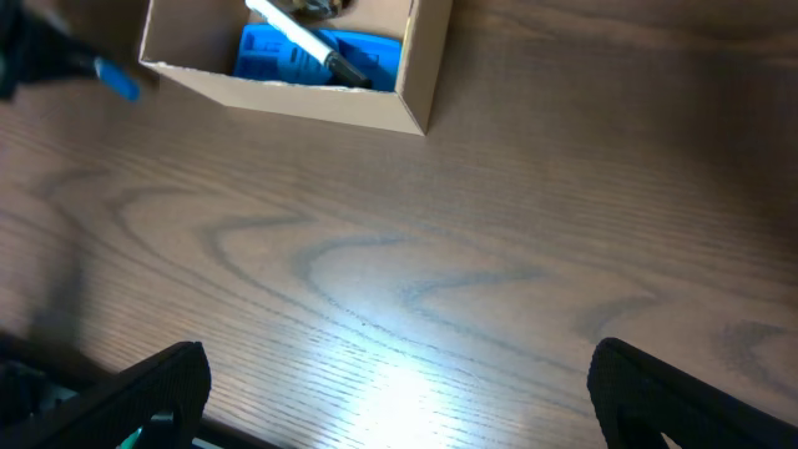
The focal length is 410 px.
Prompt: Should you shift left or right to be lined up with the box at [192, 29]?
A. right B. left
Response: B

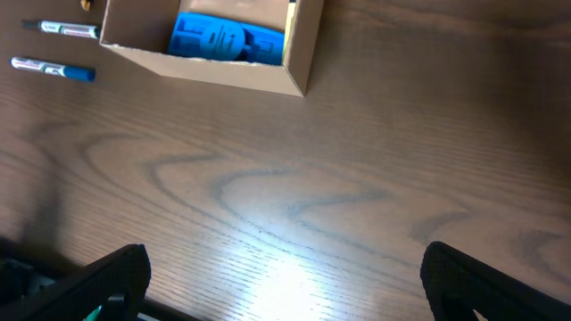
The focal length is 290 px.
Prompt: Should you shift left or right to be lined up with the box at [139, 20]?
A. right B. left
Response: B

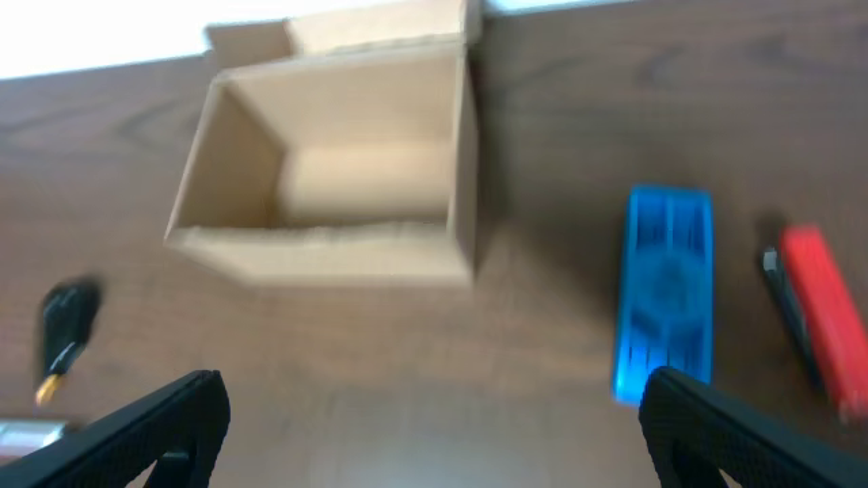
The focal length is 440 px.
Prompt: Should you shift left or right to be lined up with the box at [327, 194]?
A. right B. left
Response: B

